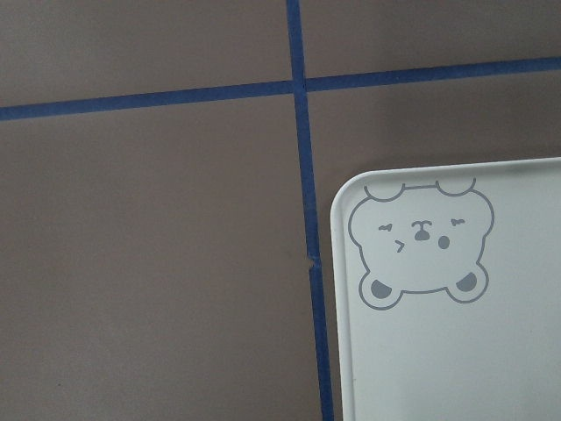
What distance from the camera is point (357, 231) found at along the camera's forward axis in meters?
0.318

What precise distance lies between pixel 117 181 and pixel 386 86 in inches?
8.62

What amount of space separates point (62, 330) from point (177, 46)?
0.242 metres

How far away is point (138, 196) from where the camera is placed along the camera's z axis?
319 millimetres

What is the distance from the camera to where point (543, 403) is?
0.332 m

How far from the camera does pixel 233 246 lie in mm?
322

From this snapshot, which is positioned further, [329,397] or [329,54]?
[329,397]

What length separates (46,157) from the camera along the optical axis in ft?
1.036

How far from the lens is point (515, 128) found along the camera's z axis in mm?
313

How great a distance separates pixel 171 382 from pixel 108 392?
5.3cm

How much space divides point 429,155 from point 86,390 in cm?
33.4

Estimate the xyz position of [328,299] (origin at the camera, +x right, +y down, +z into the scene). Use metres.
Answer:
(0.038, 0.069, 0.326)

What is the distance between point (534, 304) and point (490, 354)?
53mm

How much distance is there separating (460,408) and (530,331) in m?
0.084

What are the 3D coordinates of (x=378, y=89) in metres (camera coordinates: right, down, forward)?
(0.074, -0.094, 0.310)

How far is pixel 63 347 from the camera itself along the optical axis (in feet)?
1.085

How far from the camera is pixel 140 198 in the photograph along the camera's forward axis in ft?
1.046

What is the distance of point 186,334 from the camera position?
1.081 feet

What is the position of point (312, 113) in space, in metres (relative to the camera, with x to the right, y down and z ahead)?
(0.024, -0.076, 0.312)

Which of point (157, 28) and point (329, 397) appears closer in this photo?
point (157, 28)
